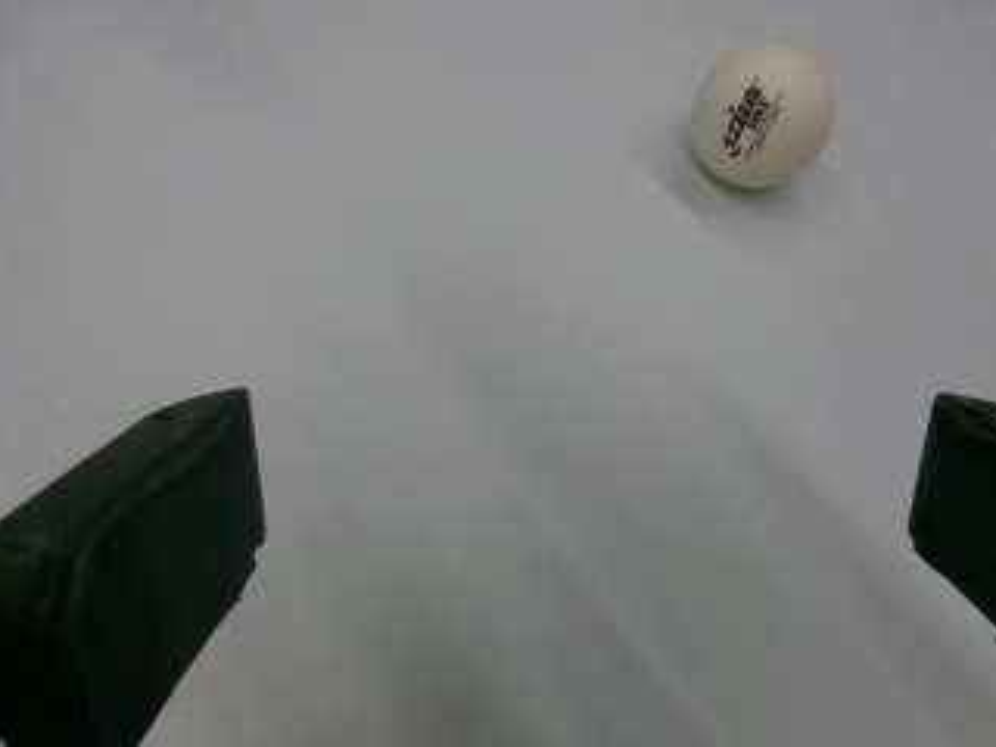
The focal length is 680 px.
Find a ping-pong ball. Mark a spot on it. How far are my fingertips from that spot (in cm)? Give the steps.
Where the fingertips would meet: pixel (581, 412), depth ≈ 11.2 cm
Ping-pong ball: pixel (764, 101), depth ≈ 17.9 cm
Ahead = object depth − fingertip depth = 17.9 − 11.2 = 6.7 cm
Right of the fingertips ≈ 5.4 cm
Down from the fingertips ≈ -7.9 cm
Total distance = √(ahead² + right² + down²) = √(6.7² + 5.4² + (-7.9)²) = 11.7 cm
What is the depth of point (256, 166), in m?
0.185
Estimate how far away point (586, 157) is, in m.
0.205
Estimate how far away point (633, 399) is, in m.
0.167
